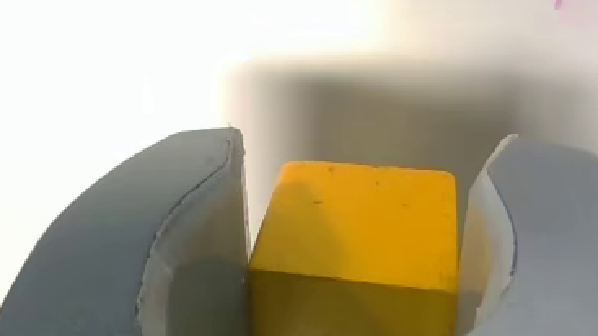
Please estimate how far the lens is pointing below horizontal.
59 degrees
